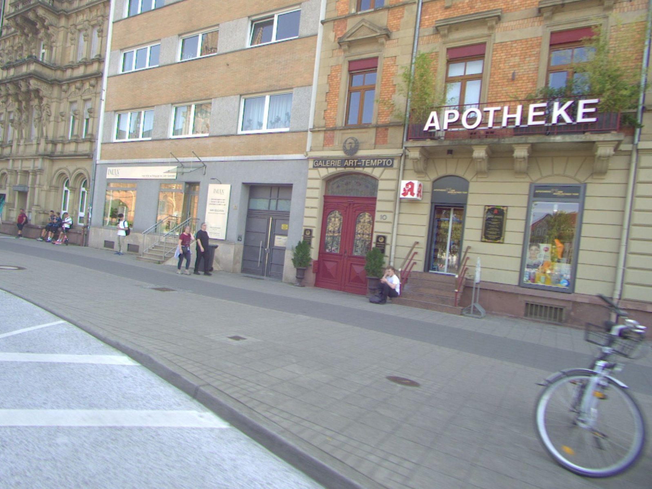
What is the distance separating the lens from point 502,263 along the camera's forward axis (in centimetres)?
1134

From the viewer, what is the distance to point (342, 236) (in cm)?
1405

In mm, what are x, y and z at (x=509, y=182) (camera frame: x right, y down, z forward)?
(5119, -1665, 11407)

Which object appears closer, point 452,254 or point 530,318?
point 530,318

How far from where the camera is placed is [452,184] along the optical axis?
12.3 m

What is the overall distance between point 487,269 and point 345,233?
4.75m

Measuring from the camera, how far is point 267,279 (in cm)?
1522

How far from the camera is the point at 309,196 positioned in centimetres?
1439

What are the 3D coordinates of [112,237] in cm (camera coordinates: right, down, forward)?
(-1090, -35, 2022)

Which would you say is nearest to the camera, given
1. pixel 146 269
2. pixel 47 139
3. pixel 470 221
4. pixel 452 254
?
pixel 470 221

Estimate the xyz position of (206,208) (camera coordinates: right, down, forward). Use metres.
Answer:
(-5.08, -1.46, 17.05)

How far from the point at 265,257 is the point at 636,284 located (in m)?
11.7

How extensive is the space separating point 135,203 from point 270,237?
1181 centimetres

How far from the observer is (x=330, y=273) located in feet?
46.5

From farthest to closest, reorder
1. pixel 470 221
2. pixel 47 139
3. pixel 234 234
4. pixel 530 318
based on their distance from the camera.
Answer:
pixel 47 139
pixel 234 234
pixel 470 221
pixel 530 318

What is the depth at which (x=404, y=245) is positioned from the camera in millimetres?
12755

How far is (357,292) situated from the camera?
13638mm

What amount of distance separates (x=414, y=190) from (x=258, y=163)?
6.69 m

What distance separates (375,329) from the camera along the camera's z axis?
7.53 metres

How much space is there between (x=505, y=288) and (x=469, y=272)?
1.04m

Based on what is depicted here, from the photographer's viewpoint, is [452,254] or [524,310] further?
[452,254]

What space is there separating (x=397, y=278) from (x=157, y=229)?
34.4 feet
